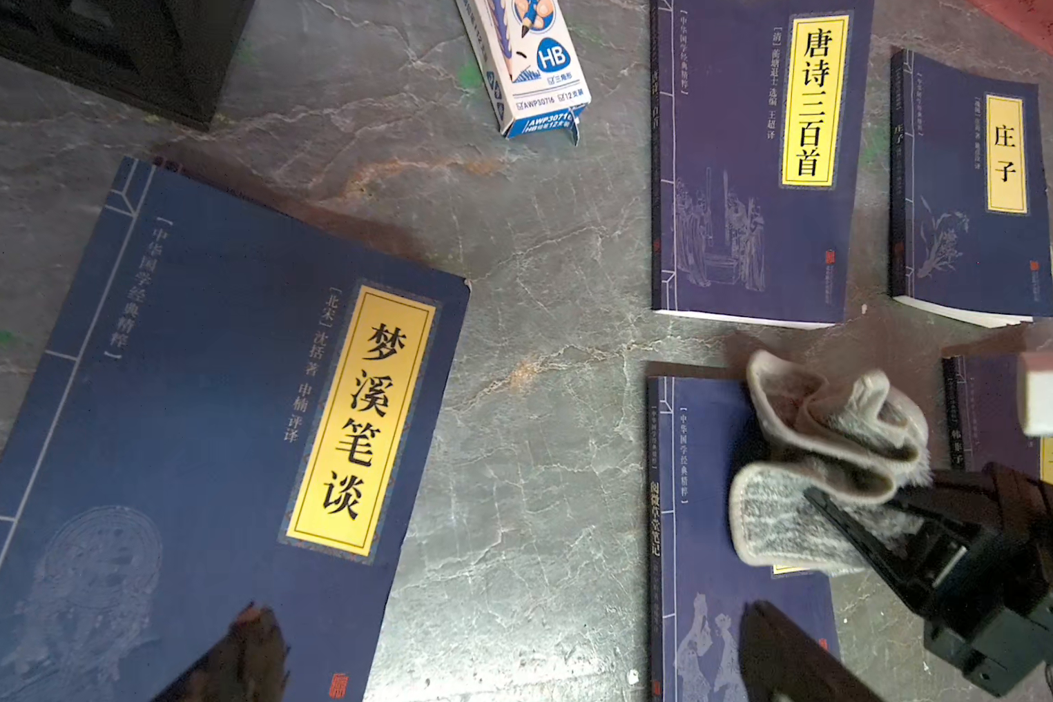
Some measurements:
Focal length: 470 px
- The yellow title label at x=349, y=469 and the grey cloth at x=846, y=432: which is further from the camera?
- the grey cloth
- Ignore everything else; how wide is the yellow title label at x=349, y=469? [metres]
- 0.030 m
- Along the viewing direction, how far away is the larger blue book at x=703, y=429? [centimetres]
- 26.4 cm
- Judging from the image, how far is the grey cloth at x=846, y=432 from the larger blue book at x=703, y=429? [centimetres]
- 7.1 cm
